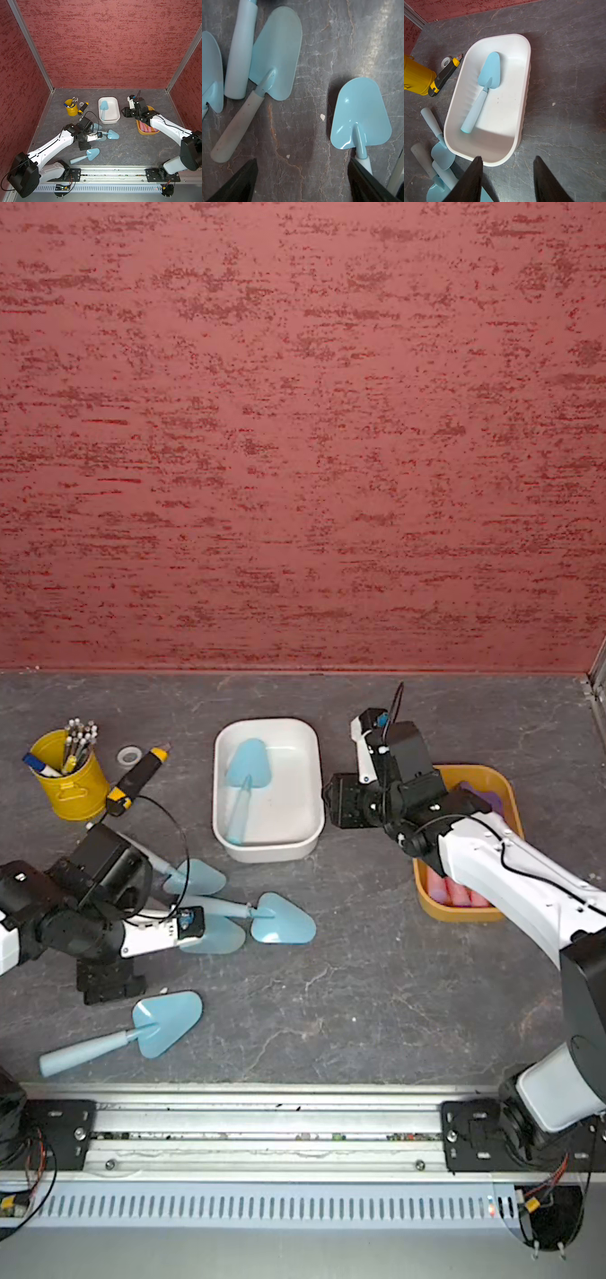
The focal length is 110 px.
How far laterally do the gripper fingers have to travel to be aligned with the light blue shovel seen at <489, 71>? Left by 4.5 cm
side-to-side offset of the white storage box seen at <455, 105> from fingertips Left by 11.6 cm
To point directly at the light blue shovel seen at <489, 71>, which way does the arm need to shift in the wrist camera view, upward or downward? Up
